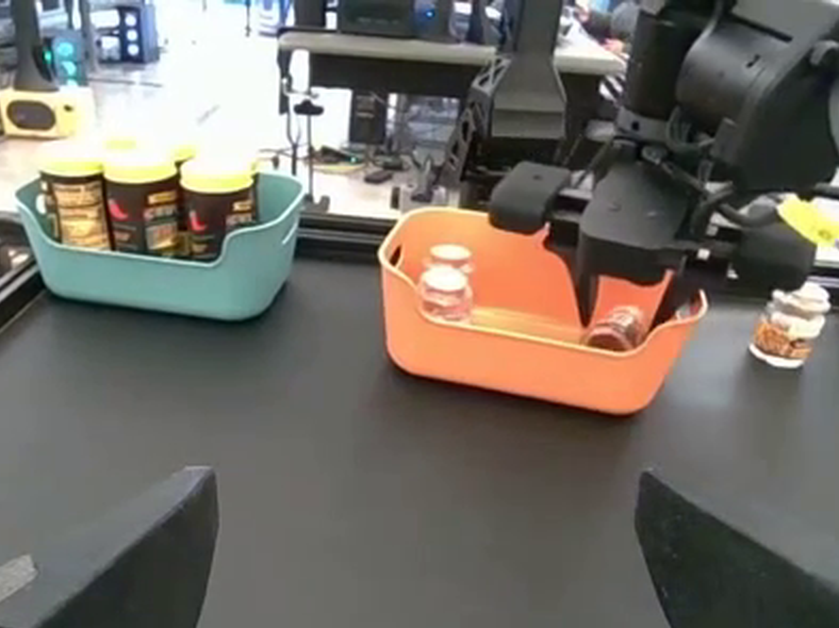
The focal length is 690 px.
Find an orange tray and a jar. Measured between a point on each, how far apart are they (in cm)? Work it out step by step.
Orange tray: at (488, 358), depth ≈ 44.9 cm
Jar: at (791, 322), depth ≈ 51.3 cm
Offset across the image ≈ 24.1 cm
Depth offset = 51.3 - 44.9 = 6.4 cm
Straight-line distance = sqrt(offset across the image^2 + depth offset^2) = sqrt(24.1^2 + 6.4^2) = 24.9 cm
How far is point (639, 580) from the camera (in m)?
0.338
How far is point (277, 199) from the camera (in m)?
0.569
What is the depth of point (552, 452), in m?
0.420
